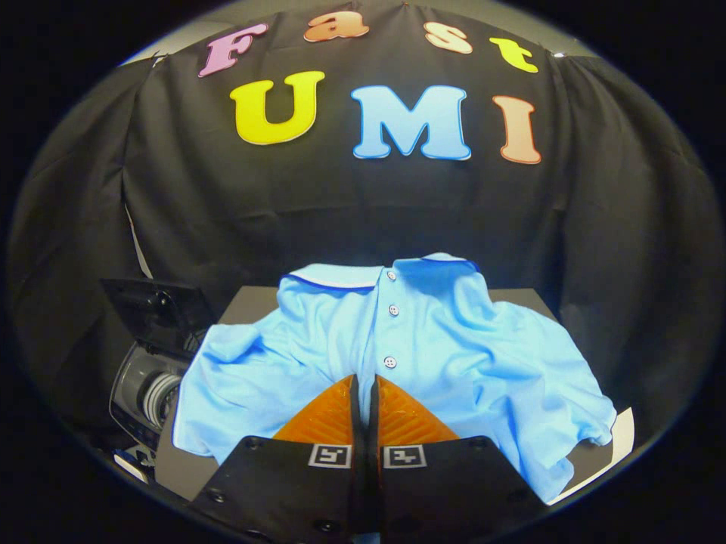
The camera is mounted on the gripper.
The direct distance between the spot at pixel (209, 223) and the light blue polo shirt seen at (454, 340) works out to 0.889 m.
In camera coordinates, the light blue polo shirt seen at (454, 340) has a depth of 0.188 m.
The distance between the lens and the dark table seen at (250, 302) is 0.271 m.
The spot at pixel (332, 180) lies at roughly 0.729 m from the camera.
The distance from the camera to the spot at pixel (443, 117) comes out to 0.567 m.
